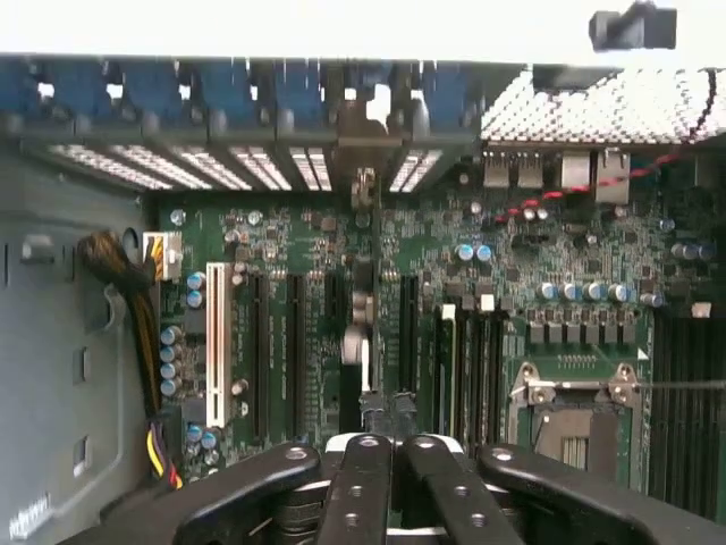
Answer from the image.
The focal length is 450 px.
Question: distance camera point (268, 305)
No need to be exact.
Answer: 0.24 metres

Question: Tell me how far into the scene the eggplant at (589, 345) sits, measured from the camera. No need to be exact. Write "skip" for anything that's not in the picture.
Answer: skip

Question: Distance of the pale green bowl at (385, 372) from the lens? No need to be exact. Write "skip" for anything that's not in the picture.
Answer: skip

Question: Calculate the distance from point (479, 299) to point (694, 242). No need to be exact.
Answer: 0.13 metres

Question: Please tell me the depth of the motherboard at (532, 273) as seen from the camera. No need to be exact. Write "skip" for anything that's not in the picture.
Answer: 0.25 metres

